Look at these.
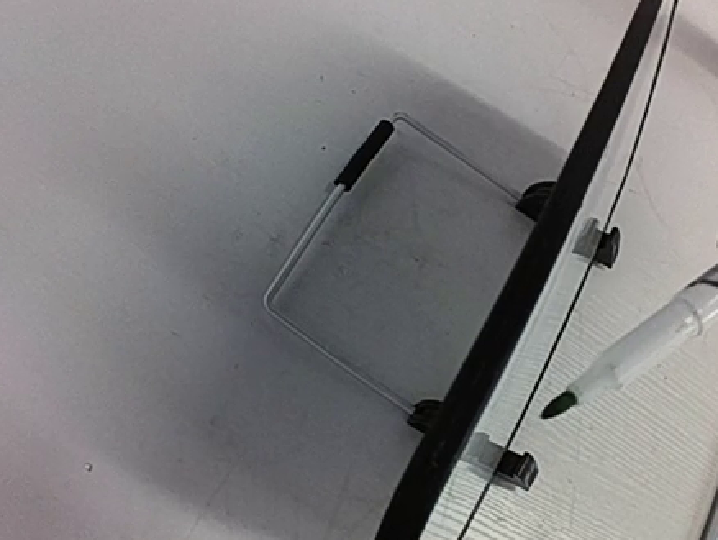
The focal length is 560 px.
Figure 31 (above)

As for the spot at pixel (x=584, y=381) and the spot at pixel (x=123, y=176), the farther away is the spot at pixel (x=123, y=176).
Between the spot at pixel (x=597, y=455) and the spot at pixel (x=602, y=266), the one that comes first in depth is the spot at pixel (x=597, y=455).
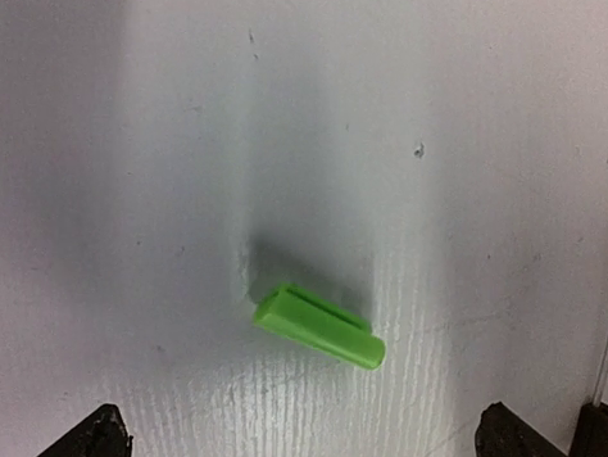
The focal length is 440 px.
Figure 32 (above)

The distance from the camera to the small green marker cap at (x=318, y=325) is twelve centimetres.
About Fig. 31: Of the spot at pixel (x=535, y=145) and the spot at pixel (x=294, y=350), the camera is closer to the spot at pixel (x=294, y=350).
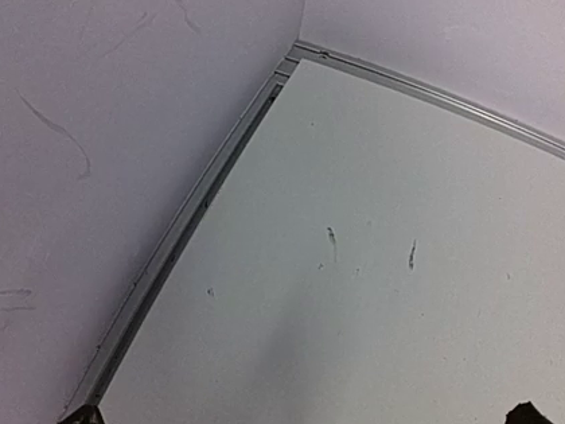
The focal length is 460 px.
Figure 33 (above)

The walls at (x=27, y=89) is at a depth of fifteen centimetres.
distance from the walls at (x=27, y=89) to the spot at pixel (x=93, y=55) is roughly four centimetres
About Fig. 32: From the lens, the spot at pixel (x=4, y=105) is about ten centimetres away.
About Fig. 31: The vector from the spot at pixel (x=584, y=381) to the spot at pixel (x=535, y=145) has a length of thirty-one centimetres.
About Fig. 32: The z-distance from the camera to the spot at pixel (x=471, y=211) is fifteen centimetres.
